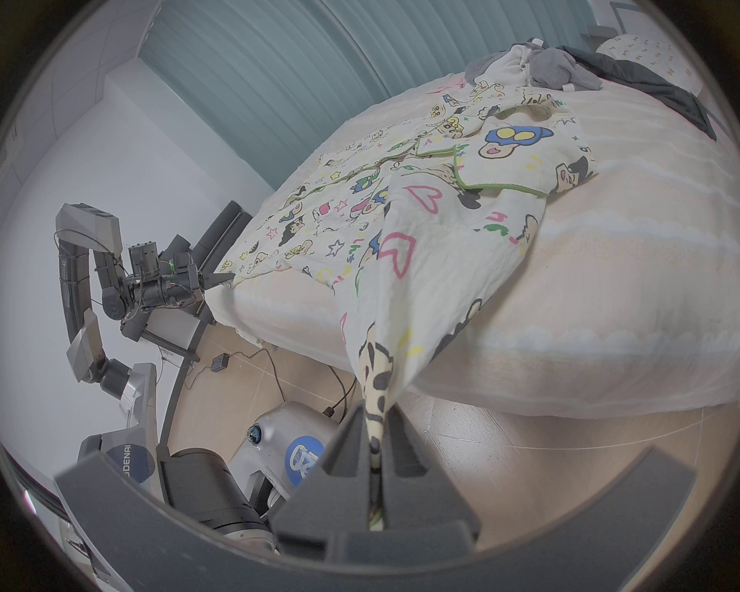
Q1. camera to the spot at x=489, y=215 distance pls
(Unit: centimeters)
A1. 9.5 centimeters or so.

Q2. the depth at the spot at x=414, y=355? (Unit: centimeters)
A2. About 7.2 centimeters.

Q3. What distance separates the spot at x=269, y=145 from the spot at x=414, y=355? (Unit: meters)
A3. 2.385 meters or so.

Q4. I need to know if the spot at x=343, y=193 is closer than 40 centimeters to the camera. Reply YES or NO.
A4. YES

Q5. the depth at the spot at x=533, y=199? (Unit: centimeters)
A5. Depth: 9.9 centimeters.

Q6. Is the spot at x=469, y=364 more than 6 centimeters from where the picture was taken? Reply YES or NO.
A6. YES

